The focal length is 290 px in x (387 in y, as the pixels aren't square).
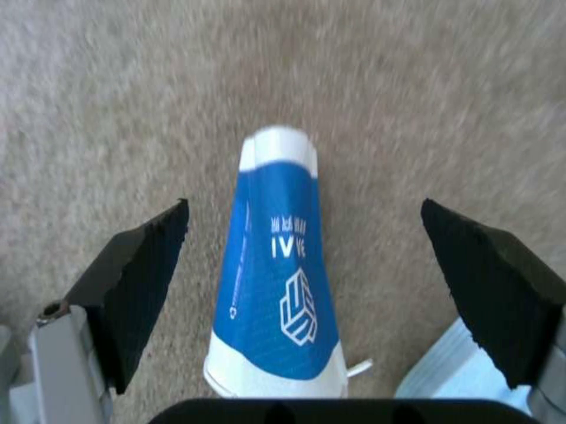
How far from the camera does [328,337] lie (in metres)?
0.143

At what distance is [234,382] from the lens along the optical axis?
0.151 m

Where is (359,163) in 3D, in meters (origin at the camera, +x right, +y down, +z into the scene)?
(0.048, -0.023, 0.182)

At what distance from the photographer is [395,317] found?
17.0 cm

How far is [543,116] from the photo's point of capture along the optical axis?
164 mm

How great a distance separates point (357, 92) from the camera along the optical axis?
18.6 centimetres

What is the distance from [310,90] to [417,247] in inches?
3.99

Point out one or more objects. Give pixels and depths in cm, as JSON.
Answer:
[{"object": "cup", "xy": [277, 282], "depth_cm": 13.1}]

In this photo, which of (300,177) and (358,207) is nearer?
(300,177)

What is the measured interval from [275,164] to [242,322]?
2.53 inches

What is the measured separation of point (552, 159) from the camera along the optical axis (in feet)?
0.530

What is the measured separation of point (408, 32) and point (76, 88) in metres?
0.253

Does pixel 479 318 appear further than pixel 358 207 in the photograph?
No

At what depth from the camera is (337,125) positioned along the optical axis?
187 mm

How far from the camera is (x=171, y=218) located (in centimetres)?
11.0

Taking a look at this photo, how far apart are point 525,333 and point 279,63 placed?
0.568 ft

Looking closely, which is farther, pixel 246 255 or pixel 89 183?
pixel 89 183

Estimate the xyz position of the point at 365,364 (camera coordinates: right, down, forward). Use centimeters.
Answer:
(4.9, 6.8, 17.0)
